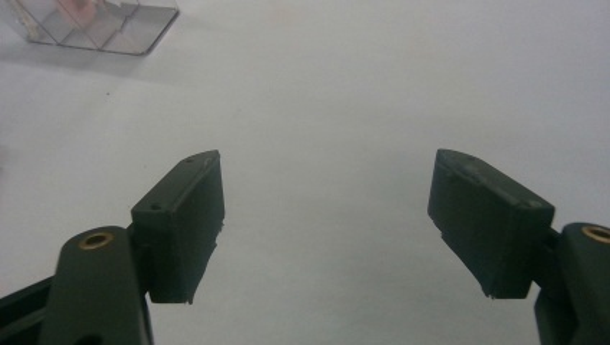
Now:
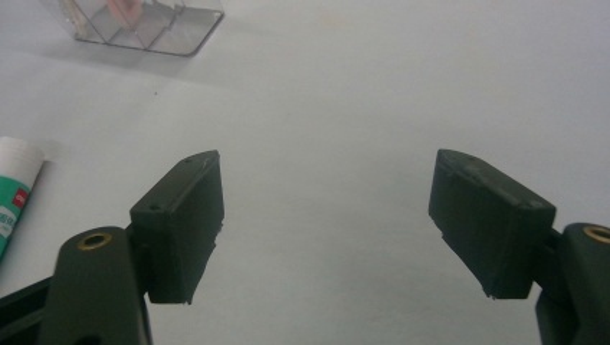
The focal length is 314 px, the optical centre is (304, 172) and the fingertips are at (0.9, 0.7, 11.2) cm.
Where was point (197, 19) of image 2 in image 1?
[152, 17]
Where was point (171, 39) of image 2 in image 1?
[125, 38]
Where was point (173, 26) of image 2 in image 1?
[126, 26]
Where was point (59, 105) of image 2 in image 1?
[9, 109]
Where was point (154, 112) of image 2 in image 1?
[106, 113]
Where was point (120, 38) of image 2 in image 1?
[73, 39]
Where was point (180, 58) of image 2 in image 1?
[133, 57]
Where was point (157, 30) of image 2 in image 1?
[110, 30]
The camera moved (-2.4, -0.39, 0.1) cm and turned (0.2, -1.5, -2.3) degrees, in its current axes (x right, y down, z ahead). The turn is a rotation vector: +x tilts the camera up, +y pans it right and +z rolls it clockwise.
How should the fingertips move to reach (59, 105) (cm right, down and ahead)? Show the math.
Match in image 1: (9, 109)
Lens distortion: small
With the camera's turn undone = (9, 109) rotated by (-0.2, 1.5, 2.3) degrees = (27, 100)
Shift in x = 27 - 59 = -32 px
Pixels from centre = 27 - 304 = -277 px
Depth = (focal length * move right - pixels from centre * move ahead) / shift = (314 * (-2.4) - (-277) * 0.1) / (-32) = (-753.6 - (-27.7)) / (-32) = -725.9 / (-32) = 22.7 cm
Right of the camera: about -17.9 cm
Down from the camera: about -4.9 cm
Offset = (right, down, depth) - fingertips = (-17.9, -4.9, 22.7) - (0.9, 0.7, 11.2) = (-18.8, -5.6, 11.5) cm
Is that point where the fingertips would close? no
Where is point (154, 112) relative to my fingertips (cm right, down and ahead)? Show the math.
Match in image 1: (106, 113)
Lens distortion: small
With the camera's turn undone = (106, 113) rotated by (-0.2, 1.5, 2.3) degrees = (120, 107)
Shift in x = 120 - 154 = -34 px
Pixels from centre = 120 - 304 = -184 px
Depth = (focal length * move right - pixels from centre * move ahead) / shift = (314 * (-2.4) - (-184) * 0.1) / (-34) = (-753.6 - (-18.4)) / (-34) = -735.2 / (-34) = 21.6 cm
Right of the camera = (x - centre x) * depth / focal length = (154 - 304) * 21.6 / 314 = -10.3 cm
Down from the camera = (y - centre y) * depth / focal length = (112 - 172) * 21.6 / 314 = -4.1 cm
Offset = (right, down, depth) - fingertips = (-10.3, -4.1, 21.6) - (0.9, 0.7, 11.2) = (-11.2, -4.8, 10.4) cm
Is that point where the fingertips would close? no
